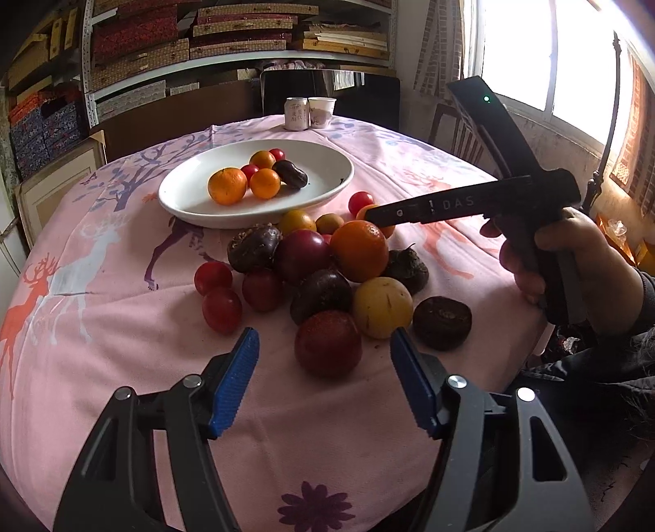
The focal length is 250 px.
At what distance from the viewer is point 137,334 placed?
152 millimetres

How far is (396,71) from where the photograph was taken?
1.340 meters

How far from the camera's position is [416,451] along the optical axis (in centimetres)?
9.9

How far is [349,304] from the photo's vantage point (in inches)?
6.38

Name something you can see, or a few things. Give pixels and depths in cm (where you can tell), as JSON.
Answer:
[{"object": "drink can", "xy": [296, 113], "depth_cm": 55.4}, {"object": "chair", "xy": [459, 131], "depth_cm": 81.5}, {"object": "paper cup", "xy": [321, 111], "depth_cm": 56.7}, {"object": "dark red plum", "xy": [328, 343], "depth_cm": 12.7}, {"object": "big orange", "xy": [359, 251], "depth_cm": 16.5}, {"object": "white plate", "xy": [328, 184]}]

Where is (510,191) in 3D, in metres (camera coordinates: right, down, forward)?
(0.115, -0.048, 0.119)

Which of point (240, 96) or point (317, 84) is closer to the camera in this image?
point (240, 96)

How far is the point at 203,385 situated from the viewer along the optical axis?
71 millimetres

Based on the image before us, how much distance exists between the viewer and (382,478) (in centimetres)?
9.0

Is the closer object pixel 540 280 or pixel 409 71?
pixel 540 280

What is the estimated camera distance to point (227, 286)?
0.180 m

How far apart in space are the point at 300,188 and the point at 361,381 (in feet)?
0.806

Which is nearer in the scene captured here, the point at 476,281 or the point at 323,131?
the point at 476,281

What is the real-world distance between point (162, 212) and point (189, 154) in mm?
276

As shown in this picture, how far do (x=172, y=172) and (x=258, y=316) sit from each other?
0.271m

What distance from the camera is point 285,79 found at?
1.038m

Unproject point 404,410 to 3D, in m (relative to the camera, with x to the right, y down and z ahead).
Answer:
(0.044, 0.078, 0.118)

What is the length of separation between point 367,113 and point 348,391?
1663mm
